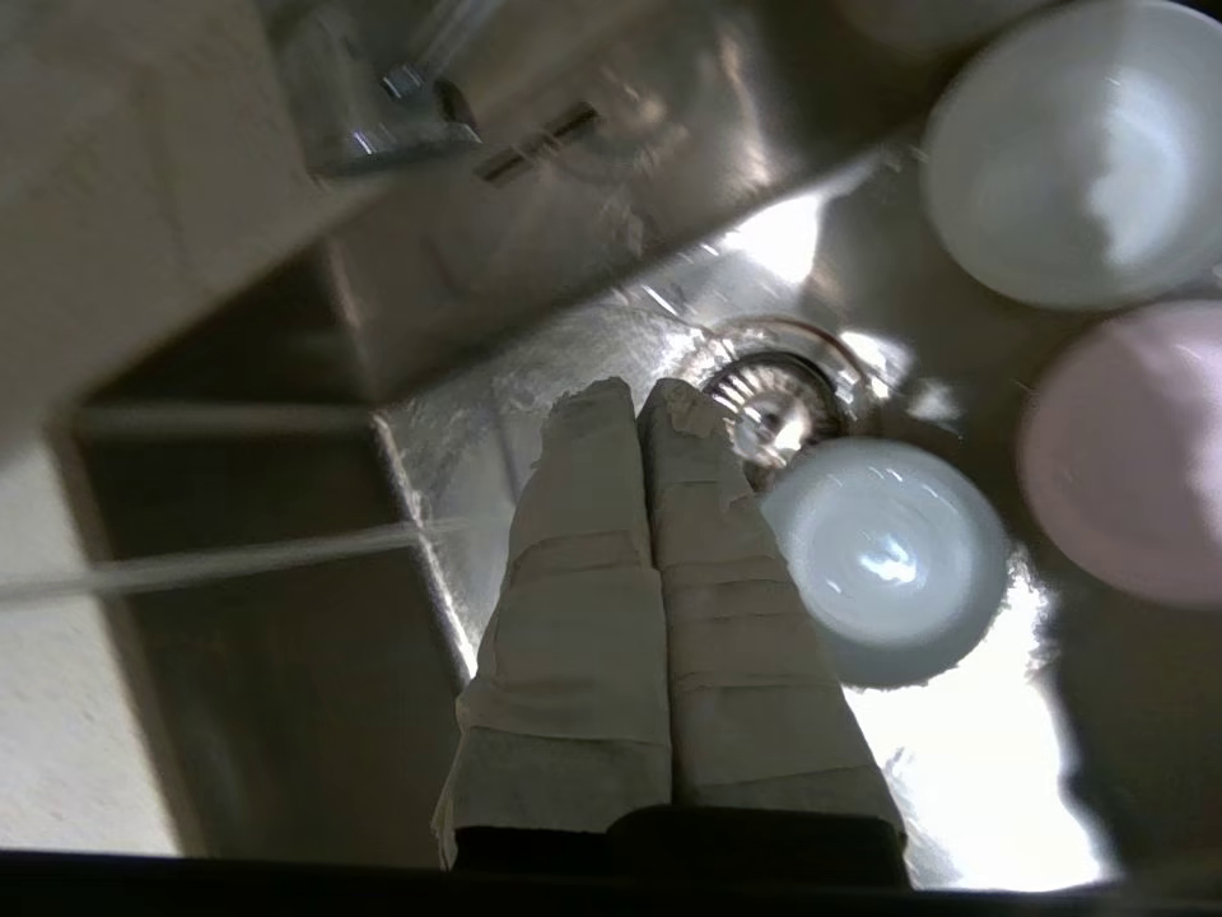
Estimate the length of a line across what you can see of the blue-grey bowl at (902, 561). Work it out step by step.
Real size ≈ 13.4 cm
Edges: (845, 438), (952, 666)
Size in pixels = sqrt((952 - 845)^2 + (666 - 438)^2) = 252 px
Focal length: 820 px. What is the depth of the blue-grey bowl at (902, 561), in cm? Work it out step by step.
Depth = focal length * real size / size in pixels = 820 * 13.4 / 252 = 43.6 cm
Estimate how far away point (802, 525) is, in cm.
44.7
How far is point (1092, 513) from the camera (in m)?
0.40
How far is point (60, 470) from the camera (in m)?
0.37
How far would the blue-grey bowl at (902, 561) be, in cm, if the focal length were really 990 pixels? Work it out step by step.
Depth = focal length * real size / size in pixels = 990 * 13.4 / 252 = 52.6 cm
